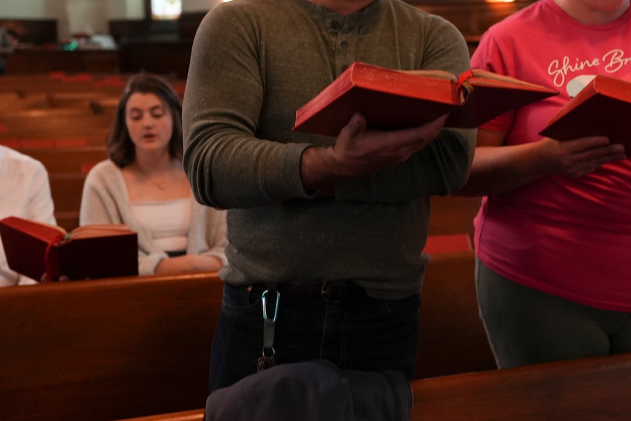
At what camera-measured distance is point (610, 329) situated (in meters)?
1.50

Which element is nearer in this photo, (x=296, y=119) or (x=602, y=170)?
(x=296, y=119)

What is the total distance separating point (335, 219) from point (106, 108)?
5.15 m

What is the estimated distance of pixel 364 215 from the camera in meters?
1.17

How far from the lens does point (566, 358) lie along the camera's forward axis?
151cm

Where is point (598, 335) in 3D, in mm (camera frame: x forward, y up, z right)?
(1493, -224, 509)

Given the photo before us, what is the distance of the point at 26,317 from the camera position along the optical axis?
6.40 feet

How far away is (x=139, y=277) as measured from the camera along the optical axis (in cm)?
208

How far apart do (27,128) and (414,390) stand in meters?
4.50

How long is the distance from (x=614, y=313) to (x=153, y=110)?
1.84 m

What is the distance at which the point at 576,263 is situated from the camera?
1.45m

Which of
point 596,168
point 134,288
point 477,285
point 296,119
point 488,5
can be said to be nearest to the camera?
point 296,119

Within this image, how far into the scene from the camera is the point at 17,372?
196cm

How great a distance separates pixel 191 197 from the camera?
2867mm

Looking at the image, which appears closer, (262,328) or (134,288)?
(262,328)

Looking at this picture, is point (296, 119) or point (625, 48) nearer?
point (296, 119)

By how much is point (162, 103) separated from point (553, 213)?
1.73 meters

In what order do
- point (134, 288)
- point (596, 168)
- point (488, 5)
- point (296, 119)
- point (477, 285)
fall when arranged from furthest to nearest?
point (488, 5)
point (134, 288)
point (477, 285)
point (596, 168)
point (296, 119)

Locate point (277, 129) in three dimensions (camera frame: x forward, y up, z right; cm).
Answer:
(118, 11, -5)

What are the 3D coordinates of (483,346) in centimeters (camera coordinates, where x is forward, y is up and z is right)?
(238, -39, 48)

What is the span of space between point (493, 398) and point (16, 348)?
3.69ft

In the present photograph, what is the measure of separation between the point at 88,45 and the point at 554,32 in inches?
486

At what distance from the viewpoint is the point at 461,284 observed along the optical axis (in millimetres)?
2338
